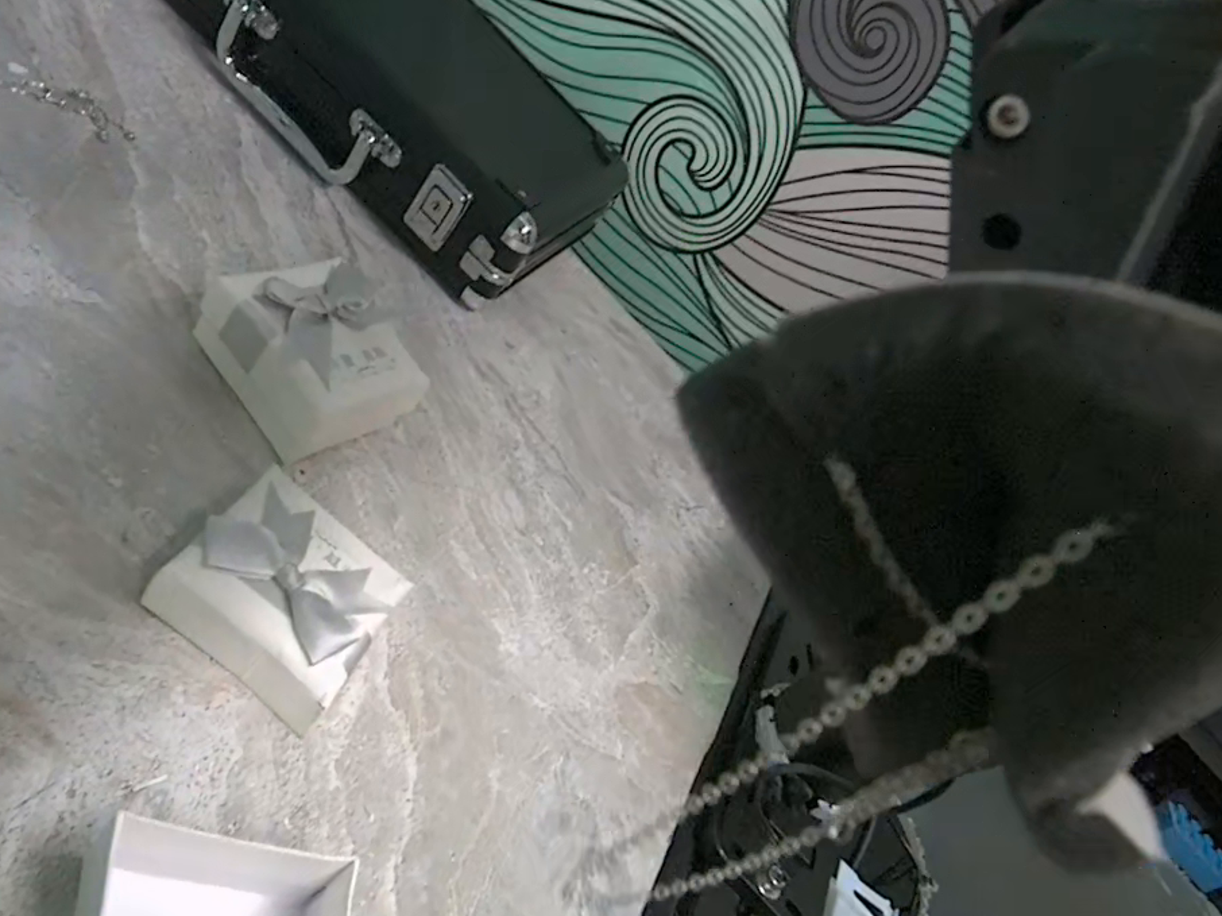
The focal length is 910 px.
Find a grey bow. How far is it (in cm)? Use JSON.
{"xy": [259, 553], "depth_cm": 32.0}
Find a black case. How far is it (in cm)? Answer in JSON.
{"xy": [367, 60], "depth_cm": 49.8}
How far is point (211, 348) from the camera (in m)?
0.388
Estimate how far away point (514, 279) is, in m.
0.561
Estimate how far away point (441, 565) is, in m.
0.413
